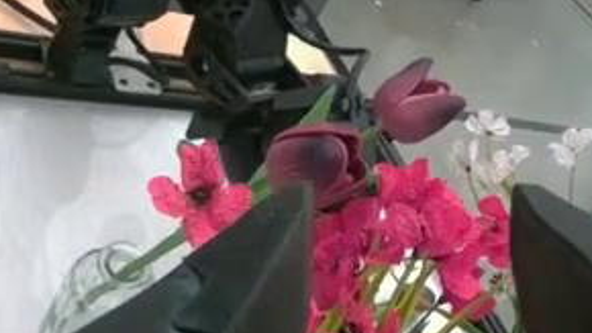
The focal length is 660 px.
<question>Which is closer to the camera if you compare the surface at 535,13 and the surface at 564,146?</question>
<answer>the surface at 564,146</answer>
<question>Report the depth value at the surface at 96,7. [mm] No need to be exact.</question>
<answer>about 589 mm</answer>
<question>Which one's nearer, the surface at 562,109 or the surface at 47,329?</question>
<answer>the surface at 47,329</answer>
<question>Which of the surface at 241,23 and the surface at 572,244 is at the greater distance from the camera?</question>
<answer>the surface at 241,23</answer>
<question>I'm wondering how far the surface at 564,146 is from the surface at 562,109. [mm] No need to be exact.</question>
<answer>about 3359 mm</answer>
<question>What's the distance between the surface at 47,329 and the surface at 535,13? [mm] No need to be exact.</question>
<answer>about 4608 mm</answer>
